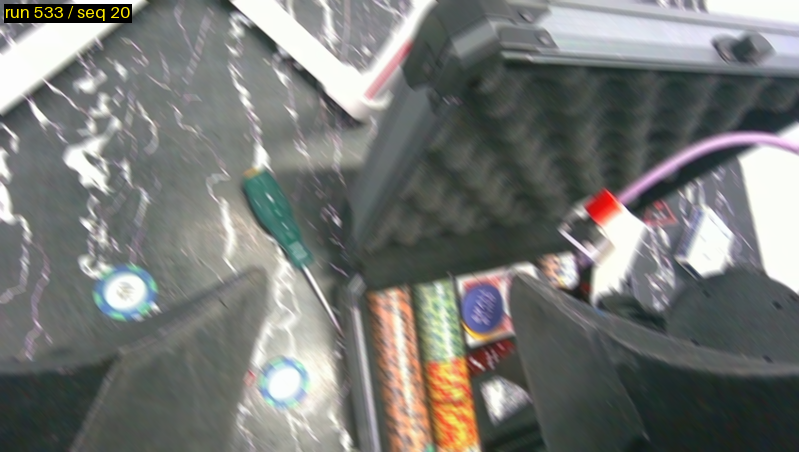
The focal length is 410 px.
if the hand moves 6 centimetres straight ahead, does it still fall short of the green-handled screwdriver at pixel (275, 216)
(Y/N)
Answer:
Y
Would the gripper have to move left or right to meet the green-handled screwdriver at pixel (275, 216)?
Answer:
It's left for the green-handled screwdriver at pixel (275, 216).
